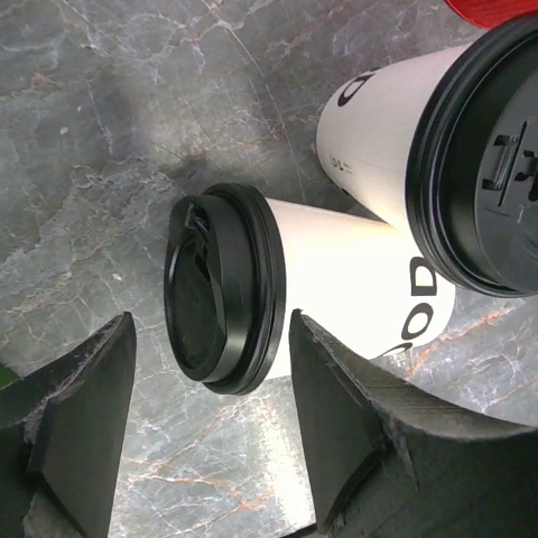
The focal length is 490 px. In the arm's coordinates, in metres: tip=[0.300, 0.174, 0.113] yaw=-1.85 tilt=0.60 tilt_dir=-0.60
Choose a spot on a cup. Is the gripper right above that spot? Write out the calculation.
Cup: pixel (501, 142)
Going straight down, the gripper lands at: (184, 269)
Offset right in the picture ≈ 0.079 m
Offset up in the picture ≈ 0.055 m
Picture right, in the arm's axes = (cos(yaw), sin(yaw)) = (cos(-1.85), sin(-1.85)) = (-0.276, -0.961)
Picture up, in the arm's axes = (-sin(yaw), cos(yaw)) = (0.961, -0.276)
Move = offset right × picture right + offset up × picture up = 0.079 × (-0.276, -0.961) + 0.055 × (0.961, -0.276) = (0.031, -0.091) m
New position = tip + move = (0.300, 0.174) + (0.031, -0.091) = (0.331, 0.083) m
Length of the move = √(0.031² + (-0.091)²) = 0.096 m
Lined up (within 0.02 m)? 0.096 ≥ 0.02, so no
